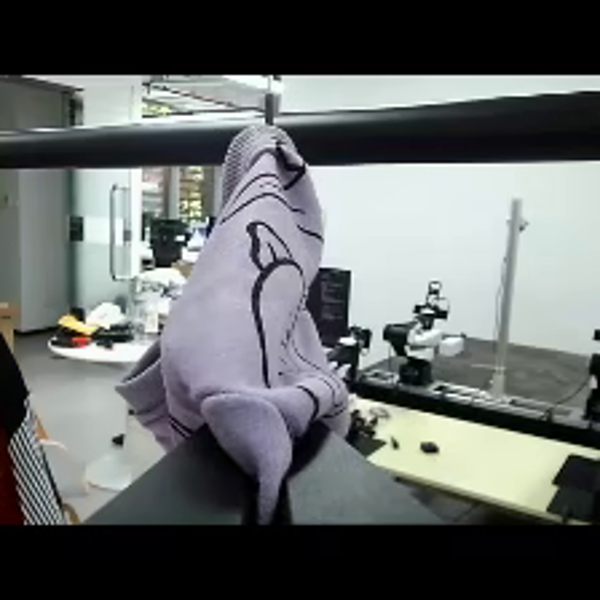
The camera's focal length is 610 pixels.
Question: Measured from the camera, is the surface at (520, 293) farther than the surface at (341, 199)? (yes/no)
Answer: No

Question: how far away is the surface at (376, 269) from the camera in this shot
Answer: 12.7 ft

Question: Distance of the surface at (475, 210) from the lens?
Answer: 11.6 ft

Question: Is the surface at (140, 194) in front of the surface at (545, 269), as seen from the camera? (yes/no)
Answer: No

